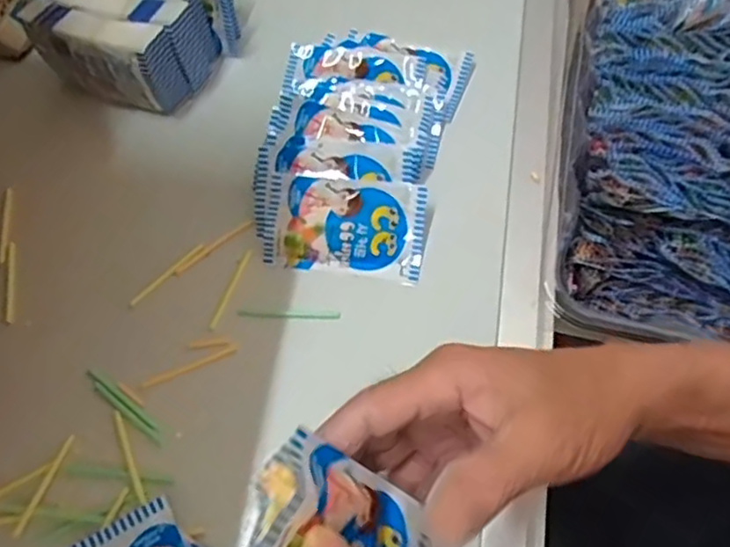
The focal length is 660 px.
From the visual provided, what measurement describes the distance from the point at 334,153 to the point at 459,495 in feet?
0.886

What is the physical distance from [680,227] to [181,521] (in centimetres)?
41.0

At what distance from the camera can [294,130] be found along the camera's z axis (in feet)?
1.481

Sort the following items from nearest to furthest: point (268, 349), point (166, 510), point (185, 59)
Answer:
point (166, 510) → point (268, 349) → point (185, 59)

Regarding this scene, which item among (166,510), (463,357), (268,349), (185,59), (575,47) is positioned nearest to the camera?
(463,357)

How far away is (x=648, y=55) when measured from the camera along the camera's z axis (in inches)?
21.47

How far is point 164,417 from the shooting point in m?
0.387

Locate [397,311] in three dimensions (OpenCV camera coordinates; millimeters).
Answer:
(21, 25, 425)

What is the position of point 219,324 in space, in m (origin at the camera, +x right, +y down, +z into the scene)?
(-0.091, 0.032, 0.411)

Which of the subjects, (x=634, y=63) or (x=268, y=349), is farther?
(x=634, y=63)

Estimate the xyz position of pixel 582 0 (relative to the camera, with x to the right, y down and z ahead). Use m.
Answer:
(0.181, -0.227, 0.547)

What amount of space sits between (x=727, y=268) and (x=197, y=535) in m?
0.415

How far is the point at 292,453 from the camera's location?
9.63 inches

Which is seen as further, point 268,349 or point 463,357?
point 268,349

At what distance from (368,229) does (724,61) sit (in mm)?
343

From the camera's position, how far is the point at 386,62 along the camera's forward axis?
49.2 centimetres

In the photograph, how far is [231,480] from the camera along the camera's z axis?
14.48 inches

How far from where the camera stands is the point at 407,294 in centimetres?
42.7

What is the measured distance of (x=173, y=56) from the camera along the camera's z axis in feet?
1.542

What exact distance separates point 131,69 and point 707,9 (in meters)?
0.465

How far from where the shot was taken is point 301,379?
1.313 feet

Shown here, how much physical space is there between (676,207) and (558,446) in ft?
1.086

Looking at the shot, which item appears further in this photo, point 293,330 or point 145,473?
point 293,330
